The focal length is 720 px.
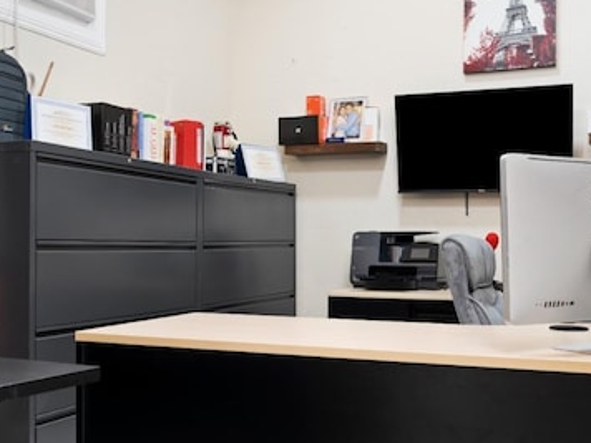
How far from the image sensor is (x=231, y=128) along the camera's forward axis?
15.6 ft

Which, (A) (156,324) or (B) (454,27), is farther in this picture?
(B) (454,27)

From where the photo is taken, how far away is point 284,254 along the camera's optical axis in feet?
15.1

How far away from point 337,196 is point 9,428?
2565 mm

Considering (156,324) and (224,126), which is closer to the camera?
(156,324)

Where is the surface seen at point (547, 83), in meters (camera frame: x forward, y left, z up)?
(4.18, -1.46, 0.80)

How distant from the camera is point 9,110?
294 cm

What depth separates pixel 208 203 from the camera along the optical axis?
12.4 feet

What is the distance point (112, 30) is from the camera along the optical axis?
155 inches

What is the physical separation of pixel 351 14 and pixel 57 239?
8.74ft

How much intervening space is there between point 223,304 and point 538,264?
8.20ft

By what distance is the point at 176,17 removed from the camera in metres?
4.48

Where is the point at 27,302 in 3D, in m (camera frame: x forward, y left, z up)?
(2.68, 0.97, -0.30)

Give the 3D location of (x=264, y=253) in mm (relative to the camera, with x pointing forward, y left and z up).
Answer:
(4359, 181, -191)

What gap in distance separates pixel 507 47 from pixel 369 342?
9.83 ft

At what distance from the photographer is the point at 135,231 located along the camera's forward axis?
10.6 ft

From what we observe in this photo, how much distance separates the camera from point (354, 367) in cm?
172

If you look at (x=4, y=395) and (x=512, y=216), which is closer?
(x=4, y=395)

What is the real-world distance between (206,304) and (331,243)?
119cm

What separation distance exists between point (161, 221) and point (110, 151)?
40 centimetres

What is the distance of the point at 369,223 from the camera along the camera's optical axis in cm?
459

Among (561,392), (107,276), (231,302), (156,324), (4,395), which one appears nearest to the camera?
(4,395)

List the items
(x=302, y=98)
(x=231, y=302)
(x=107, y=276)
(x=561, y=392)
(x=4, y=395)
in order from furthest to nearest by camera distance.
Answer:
1. (x=302, y=98)
2. (x=231, y=302)
3. (x=107, y=276)
4. (x=561, y=392)
5. (x=4, y=395)
